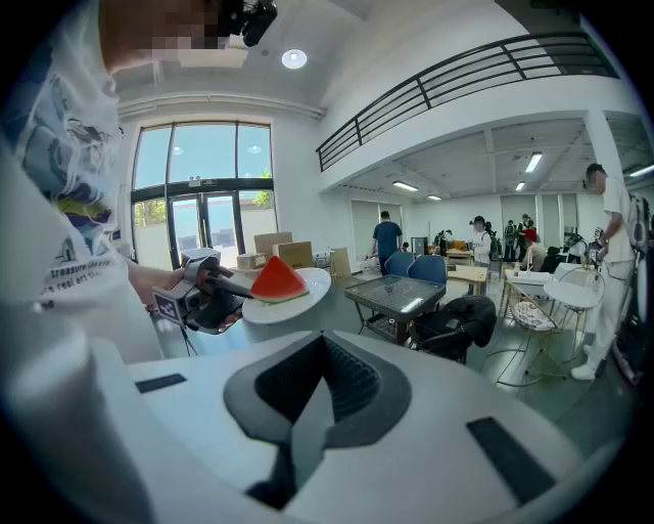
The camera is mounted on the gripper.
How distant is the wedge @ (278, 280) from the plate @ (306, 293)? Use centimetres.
4.6 cm

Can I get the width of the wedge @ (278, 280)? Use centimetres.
6.4 cm

